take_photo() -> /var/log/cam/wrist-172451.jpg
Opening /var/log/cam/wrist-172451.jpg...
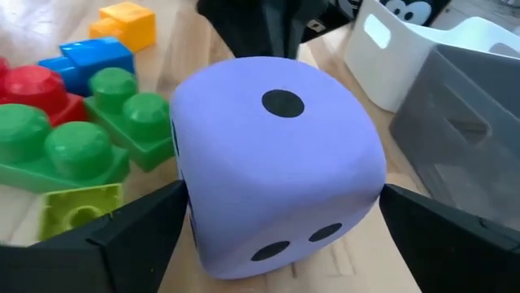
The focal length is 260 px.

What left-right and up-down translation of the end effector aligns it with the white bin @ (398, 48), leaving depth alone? Roughly 119 mm right and 56 mm up.
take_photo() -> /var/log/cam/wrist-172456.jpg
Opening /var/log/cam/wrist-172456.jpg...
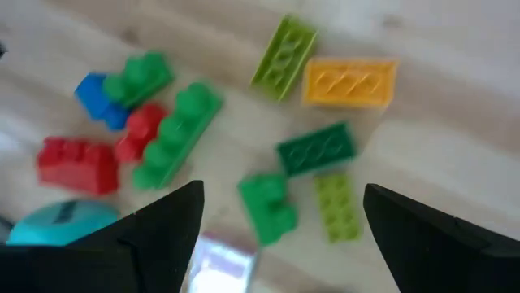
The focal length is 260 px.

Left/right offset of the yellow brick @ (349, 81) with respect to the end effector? It comes to 58 mm right.
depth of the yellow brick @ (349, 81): It's 204 mm away.
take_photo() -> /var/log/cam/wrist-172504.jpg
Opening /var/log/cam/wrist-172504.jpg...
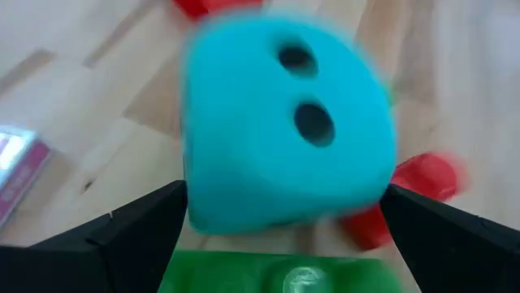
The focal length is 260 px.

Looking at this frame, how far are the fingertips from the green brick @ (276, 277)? I estimate 34 mm.
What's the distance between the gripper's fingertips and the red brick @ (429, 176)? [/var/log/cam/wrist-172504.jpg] It's 79 mm.
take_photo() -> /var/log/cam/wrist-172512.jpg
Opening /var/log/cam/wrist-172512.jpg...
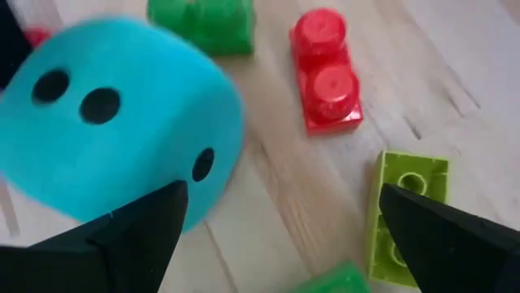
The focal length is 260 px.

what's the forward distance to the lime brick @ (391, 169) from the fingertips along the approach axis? Approximately 27 mm.
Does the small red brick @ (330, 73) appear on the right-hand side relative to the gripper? yes
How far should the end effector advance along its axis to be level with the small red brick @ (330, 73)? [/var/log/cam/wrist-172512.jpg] Around 39 mm forward.
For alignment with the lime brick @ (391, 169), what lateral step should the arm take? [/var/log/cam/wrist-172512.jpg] 57 mm right, roughly.
